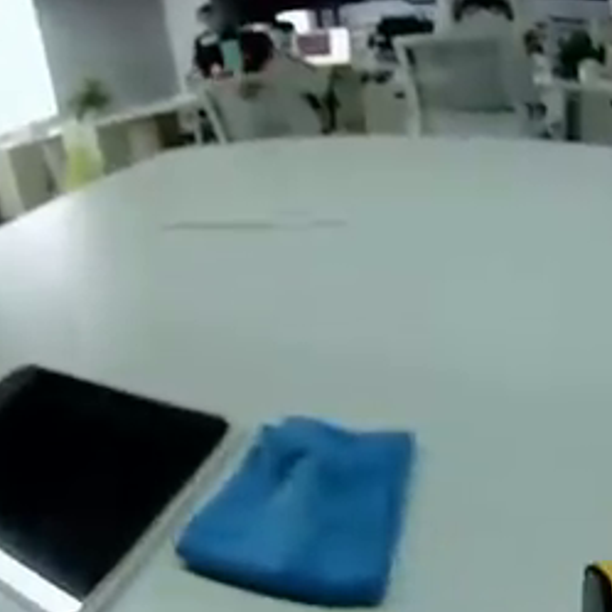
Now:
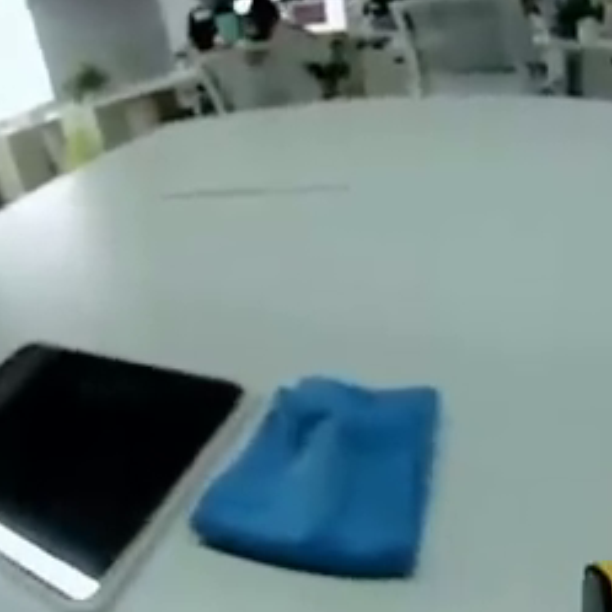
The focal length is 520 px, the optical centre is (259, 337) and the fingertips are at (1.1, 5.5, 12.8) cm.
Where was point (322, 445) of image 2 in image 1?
[302, 481]
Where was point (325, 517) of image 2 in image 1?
[304, 548]
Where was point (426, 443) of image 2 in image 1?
[402, 483]
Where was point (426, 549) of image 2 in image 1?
[400, 580]
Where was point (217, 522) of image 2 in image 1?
[200, 549]
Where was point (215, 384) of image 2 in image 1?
[202, 417]
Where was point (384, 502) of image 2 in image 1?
[360, 536]
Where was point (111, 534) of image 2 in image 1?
[98, 554]
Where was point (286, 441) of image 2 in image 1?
[268, 475]
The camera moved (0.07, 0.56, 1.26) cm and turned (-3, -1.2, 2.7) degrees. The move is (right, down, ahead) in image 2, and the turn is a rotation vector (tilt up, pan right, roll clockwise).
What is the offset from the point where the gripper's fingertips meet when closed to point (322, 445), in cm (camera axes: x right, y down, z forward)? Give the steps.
Match in image 1: (302, 481)
Lens distortion: small
With the camera's turn undone = (302, 481) rotated by (3, 1.2, -2.7) degrees = (318, 450)
Disparity in y = 450 − 445 = 5 px, too small to triangulate
Depth by eye ≈ 23.7 cm
Right of the camera = (x − centre x) × depth / focal length = (322 − 259) × 23.7 / 520 = 2.9 cm
Down from the camera = (y − centre y) × depth / focal length = (445 − 337) × 23.7 / 520 = 4.9 cm
Offset = (right, down, depth) − fingertips = (2.9, 4.9, 23.7) − (1.1, 5.5, 12.8) = (1.8, -0.6, 10.9) cm
If I closed now, would that point be between the fingertips? no
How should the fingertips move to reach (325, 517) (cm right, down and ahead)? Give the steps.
Match in image 1: (304, 548)
Lens distortion: too large to triangulate
Depth by eye ≈ 20.3 cm
Right of the camera ≈ 2.7 cm
Down from the camera ≈ 7.4 cm
Offset = (right, down, depth) − fingertips = (2.7, 7.4, 20.3) − (1.1, 5.5, 12.8) = (1.6, 1.9, 7.5) cm
If I closed now, would that point be between the fingertips? no
